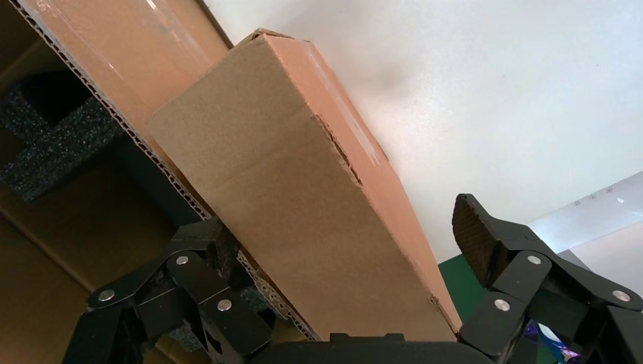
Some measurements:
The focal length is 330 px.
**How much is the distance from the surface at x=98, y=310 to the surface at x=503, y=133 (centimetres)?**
Roughly 39.6 centimetres

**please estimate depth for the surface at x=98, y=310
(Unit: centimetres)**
Roughly 8.7 centimetres

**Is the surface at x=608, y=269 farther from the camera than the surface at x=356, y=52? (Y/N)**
Y

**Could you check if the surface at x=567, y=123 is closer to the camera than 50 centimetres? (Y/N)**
Y

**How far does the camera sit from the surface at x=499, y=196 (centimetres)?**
Roughly 40.8 centimetres

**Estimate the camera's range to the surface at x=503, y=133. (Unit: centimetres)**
Roughly 36.8 centimetres

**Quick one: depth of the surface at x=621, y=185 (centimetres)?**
Roughly 40.4 centimetres

